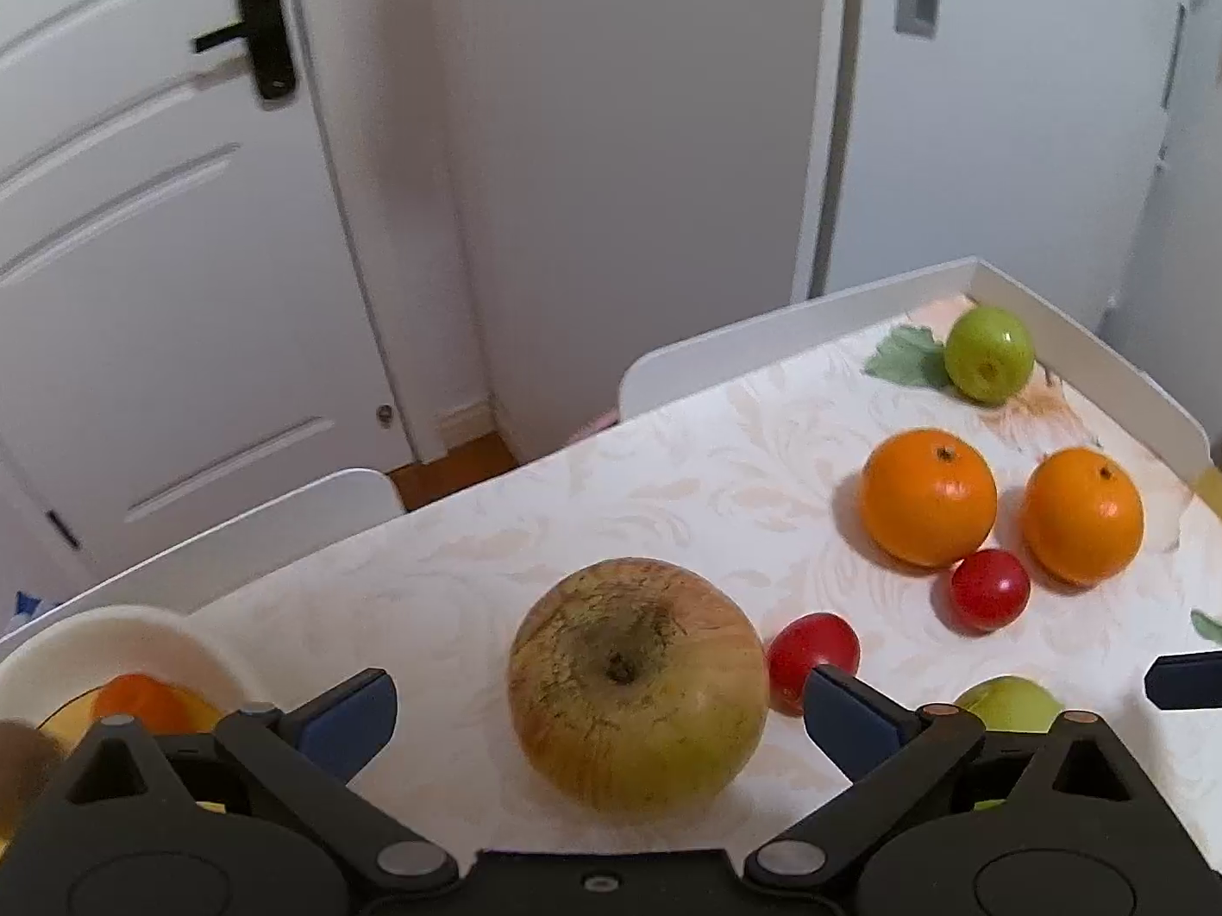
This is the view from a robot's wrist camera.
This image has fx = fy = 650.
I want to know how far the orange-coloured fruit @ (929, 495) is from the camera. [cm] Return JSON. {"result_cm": 21.8}
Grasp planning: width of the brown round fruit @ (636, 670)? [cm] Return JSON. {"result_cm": 6.9}
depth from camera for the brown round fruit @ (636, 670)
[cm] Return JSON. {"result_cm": 15.6}
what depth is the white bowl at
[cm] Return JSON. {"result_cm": 19.7}
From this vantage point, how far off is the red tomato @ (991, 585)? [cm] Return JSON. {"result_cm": 20.8}
